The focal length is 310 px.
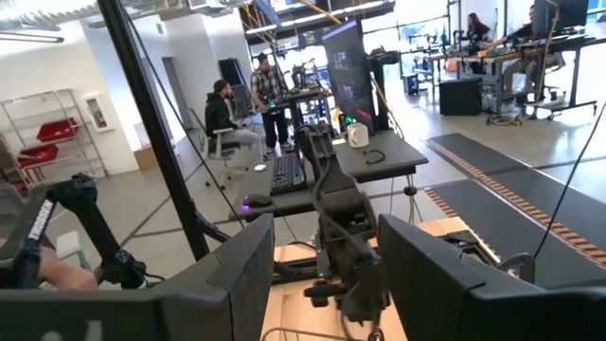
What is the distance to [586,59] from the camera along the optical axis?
4013 millimetres

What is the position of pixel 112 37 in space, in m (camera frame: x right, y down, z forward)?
(-0.393, -0.285, 0.644)

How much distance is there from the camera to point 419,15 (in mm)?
5194

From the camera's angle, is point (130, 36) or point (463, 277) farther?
point (130, 36)

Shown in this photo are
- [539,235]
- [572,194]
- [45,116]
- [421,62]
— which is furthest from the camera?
[421,62]

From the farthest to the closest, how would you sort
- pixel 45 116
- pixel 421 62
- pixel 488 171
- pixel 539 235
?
pixel 421 62 → pixel 45 116 → pixel 488 171 → pixel 539 235

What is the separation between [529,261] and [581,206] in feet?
7.220

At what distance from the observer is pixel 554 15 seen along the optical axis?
3736mm

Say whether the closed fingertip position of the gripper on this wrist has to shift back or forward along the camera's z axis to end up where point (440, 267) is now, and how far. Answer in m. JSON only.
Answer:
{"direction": "back", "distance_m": 0.041}

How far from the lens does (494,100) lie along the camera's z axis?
4790 mm

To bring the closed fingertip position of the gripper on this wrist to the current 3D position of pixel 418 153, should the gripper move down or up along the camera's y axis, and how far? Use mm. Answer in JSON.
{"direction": "up", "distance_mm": 93}

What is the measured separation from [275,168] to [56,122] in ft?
17.049

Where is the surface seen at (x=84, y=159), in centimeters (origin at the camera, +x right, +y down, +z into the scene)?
(-367.5, -23.6, 526.0)

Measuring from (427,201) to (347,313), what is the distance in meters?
2.557

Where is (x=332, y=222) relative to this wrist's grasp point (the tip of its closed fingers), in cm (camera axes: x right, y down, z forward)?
(4.2, 5.9, 38.5)

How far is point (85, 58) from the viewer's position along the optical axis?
4849 millimetres

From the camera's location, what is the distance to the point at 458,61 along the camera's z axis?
5288 mm

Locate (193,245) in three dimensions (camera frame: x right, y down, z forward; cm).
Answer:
(-27.8, 19.0, 81.1)

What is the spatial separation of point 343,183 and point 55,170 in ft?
20.579

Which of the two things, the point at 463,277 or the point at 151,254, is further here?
the point at 151,254

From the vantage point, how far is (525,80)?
4.493m

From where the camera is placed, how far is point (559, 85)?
4.322 m

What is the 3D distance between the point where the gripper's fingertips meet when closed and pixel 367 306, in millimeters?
424

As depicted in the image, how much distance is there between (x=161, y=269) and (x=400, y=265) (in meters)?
2.880

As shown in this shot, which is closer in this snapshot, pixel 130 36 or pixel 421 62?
pixel 130 36

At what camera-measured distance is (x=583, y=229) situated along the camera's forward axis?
2050mm

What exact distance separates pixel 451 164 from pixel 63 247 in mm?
3492
